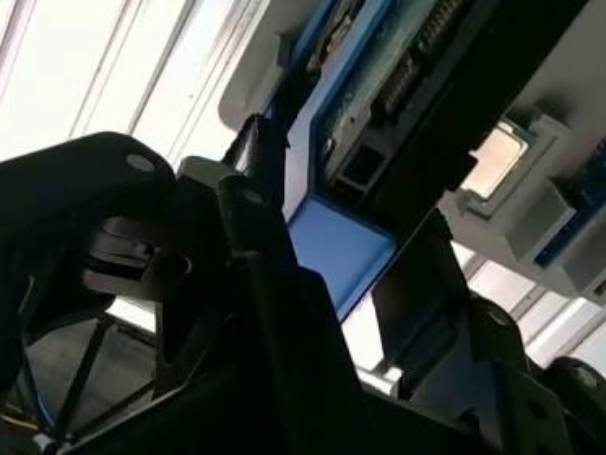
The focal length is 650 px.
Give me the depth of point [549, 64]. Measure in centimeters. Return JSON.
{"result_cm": 26.5}
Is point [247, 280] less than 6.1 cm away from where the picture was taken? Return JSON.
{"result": false}
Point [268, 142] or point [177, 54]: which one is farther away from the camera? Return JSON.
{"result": "point [177, 54]"}
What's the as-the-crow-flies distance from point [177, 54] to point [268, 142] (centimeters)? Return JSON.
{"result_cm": 15.1}
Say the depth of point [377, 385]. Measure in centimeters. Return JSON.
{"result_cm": 36.8}
